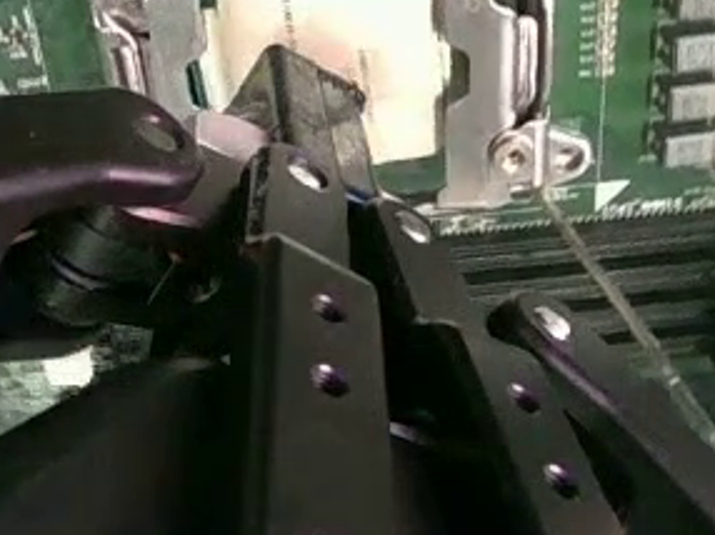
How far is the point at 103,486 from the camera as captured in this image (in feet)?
0.242

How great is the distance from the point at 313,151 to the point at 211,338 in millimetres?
49

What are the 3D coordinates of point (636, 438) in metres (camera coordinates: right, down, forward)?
(0.030, 0.018, 0.115)

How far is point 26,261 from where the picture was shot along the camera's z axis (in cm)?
10.7

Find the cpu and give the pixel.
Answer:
(343, 16)

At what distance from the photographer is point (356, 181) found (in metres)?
0.143

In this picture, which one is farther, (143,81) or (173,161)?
(143,81)

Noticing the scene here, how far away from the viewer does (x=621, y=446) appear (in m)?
0.116

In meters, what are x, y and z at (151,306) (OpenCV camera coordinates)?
(-0.024, 0.005, 0.116)

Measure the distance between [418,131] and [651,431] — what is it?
90 mm

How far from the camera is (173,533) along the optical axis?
74 mm

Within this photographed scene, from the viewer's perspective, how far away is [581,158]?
20.9 cm

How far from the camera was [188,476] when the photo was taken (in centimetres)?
8.0

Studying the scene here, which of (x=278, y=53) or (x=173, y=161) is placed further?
(x=278, y=53)

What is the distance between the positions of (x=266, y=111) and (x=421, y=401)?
6.0 cm

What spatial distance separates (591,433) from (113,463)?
2.42 inches

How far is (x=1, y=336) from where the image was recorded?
0.342 ft

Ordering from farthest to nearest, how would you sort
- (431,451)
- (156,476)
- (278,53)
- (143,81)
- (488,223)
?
(488,223)
(143,81)
(278,53)
(431,451)
(156,476)
